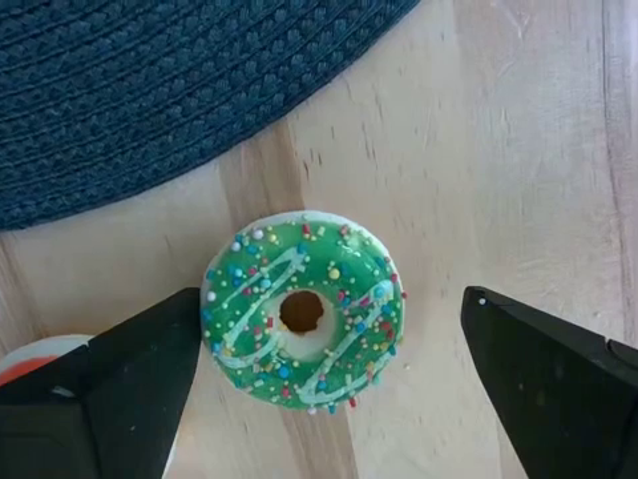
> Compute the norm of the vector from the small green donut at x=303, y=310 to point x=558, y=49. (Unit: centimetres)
Close to 9 cm.
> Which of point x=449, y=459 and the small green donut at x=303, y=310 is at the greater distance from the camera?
Point x=449, y=459 is deeper.
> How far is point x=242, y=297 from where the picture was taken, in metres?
0.09 m or so.
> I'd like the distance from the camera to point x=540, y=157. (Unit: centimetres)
Estimated at 11 cm.
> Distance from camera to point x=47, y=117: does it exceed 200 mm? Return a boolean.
false
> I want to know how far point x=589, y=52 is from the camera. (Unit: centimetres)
I'd say 11 cm.
